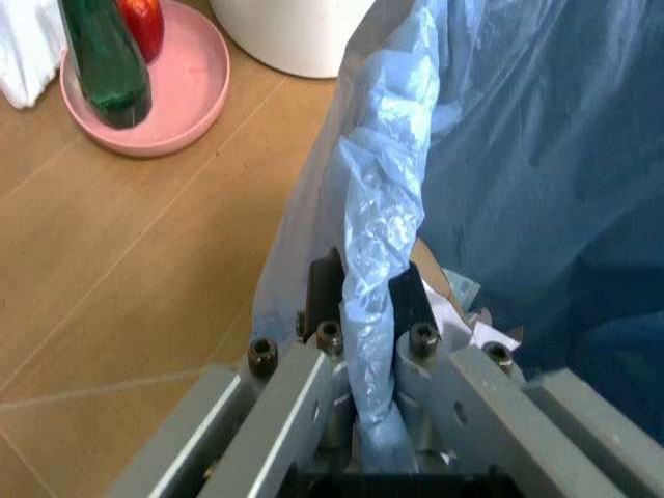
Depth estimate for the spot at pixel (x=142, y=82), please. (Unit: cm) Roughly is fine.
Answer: Roughly 42 centimetres from the viewpoint.
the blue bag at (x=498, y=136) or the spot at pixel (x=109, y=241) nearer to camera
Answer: The blue bag at (x=498, y=136), I think.
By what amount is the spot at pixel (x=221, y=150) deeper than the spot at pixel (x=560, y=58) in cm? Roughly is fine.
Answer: The gap is 28 centimetres.
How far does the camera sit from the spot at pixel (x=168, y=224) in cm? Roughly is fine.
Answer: The depth is 41 centimetres.
